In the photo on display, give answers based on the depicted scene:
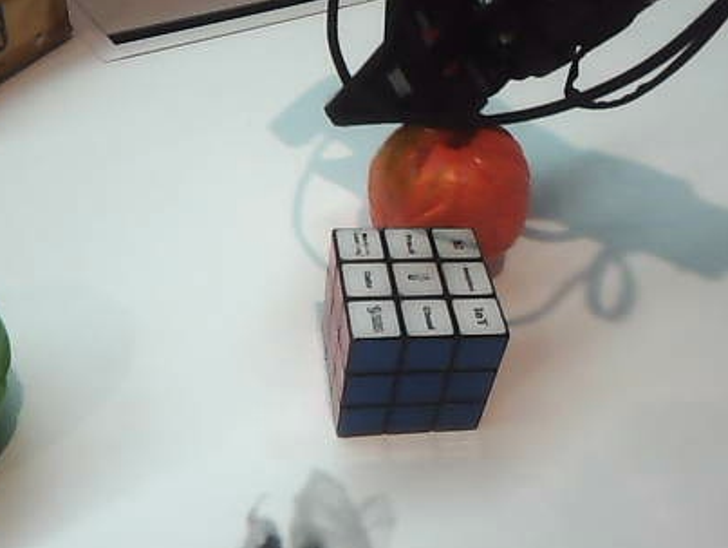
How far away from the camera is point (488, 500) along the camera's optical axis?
0.30m

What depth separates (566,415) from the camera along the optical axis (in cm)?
33.6

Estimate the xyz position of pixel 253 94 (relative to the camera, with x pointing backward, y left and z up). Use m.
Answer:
(-0.472, 0.064, 0.104)

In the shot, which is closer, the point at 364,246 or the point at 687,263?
the point at 364,246

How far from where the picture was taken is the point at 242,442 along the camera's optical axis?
310 millimetres

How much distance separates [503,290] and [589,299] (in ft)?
0.14

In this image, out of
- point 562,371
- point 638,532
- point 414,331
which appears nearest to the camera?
point 414,331

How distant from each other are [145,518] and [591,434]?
0.567 feet

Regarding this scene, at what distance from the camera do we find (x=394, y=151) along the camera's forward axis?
0.35m

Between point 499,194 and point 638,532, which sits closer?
point 638,532

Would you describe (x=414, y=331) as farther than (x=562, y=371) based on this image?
No

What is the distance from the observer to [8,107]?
437mm

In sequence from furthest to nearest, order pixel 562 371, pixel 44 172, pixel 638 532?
pixel 44 172, pixel 562 371, pixel 638 532

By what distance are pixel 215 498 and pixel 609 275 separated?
0.22 metres

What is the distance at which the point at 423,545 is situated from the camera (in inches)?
11.39

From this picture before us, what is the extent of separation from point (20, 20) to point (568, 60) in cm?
30.3

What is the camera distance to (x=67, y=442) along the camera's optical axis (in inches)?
11.89

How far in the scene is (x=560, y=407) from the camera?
338 millimetres

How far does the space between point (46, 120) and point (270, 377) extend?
20.5 centimetres

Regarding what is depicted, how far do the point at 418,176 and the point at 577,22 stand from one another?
0.09m

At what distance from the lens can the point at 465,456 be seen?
0.32 meters

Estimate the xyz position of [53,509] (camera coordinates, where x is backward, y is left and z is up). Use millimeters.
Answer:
(-284, 106, -80)

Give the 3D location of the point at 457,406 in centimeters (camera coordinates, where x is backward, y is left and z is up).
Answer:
(-31.2, -3.6, -5.0)
